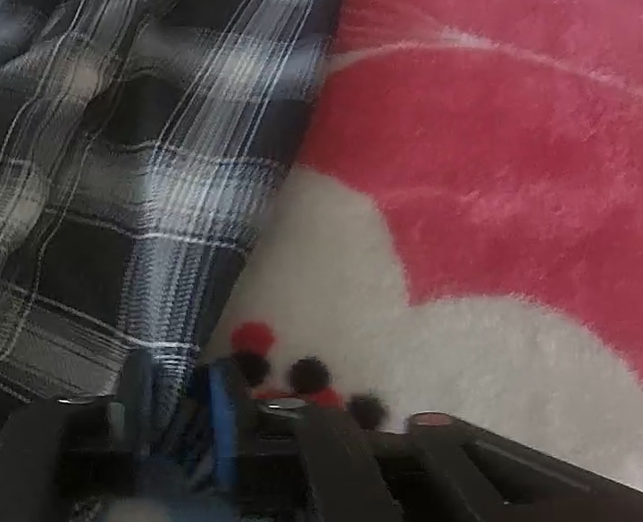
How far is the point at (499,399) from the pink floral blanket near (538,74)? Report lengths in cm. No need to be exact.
12

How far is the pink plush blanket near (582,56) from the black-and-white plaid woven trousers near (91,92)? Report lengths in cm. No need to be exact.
18

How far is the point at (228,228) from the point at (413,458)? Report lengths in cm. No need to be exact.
10

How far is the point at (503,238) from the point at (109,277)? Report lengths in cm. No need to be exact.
11

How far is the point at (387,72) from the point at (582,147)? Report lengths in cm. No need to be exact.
7

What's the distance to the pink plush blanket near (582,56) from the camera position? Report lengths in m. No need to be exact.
0.24

